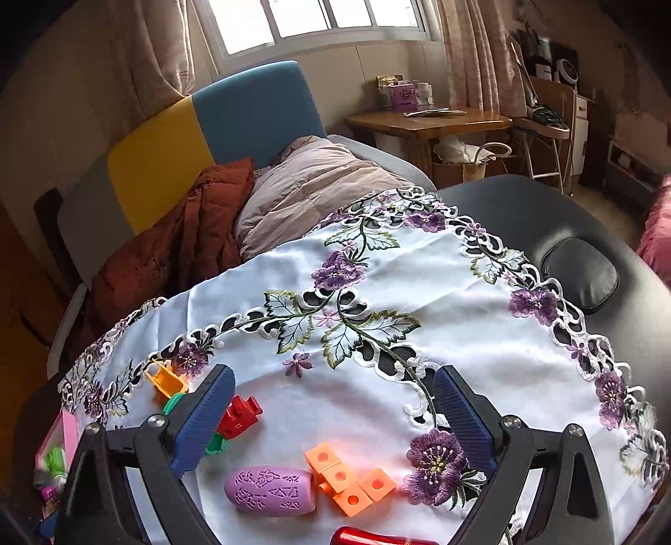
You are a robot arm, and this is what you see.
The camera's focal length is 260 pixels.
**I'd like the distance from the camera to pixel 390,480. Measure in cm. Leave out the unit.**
13.6

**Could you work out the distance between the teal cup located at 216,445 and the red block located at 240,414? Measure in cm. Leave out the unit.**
4.6

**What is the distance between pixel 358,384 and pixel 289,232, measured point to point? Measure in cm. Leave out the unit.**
32.1

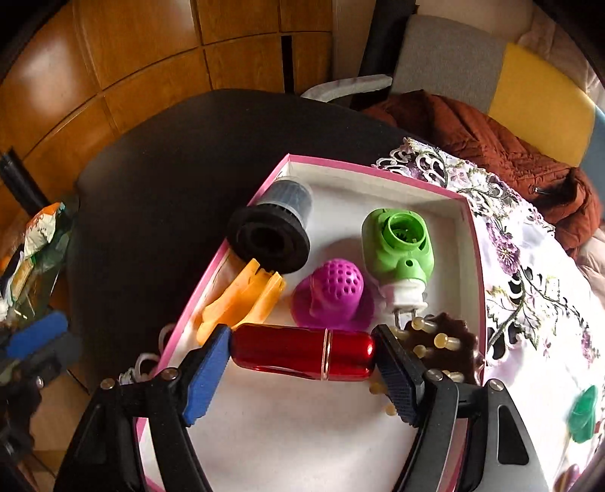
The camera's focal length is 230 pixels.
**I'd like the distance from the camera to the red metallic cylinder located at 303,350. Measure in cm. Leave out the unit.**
9.8

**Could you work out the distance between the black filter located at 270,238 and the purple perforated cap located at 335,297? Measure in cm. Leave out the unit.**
6.3

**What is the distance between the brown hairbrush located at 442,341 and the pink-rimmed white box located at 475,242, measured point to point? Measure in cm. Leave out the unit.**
11.4

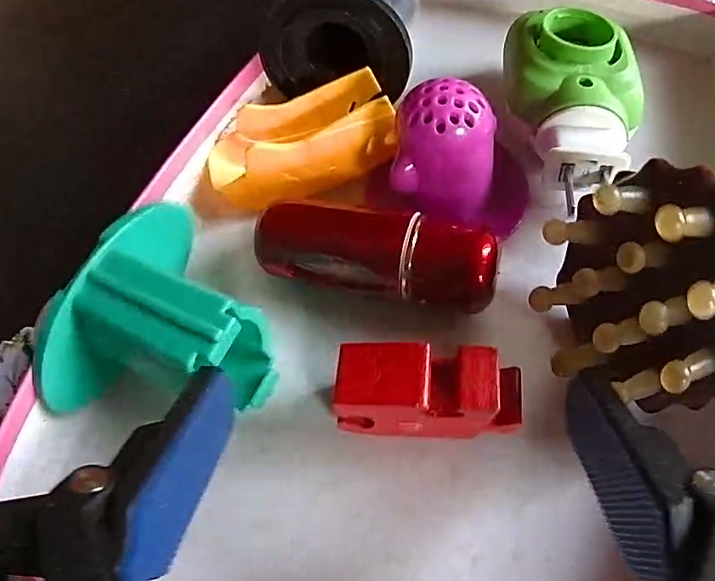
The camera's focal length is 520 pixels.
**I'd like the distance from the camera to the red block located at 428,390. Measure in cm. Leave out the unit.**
11.4

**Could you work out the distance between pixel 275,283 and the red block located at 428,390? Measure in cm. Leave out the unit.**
7.3

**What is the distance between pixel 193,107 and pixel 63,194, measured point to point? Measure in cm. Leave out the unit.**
7.5

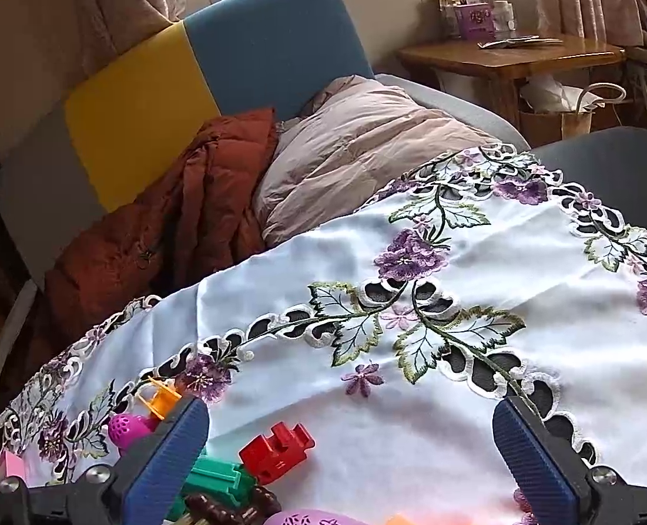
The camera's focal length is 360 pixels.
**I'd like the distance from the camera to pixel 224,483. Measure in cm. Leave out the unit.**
18.1

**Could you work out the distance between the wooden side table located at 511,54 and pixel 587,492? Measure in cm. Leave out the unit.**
91.5

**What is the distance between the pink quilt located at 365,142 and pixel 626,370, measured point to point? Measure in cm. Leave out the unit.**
43.2

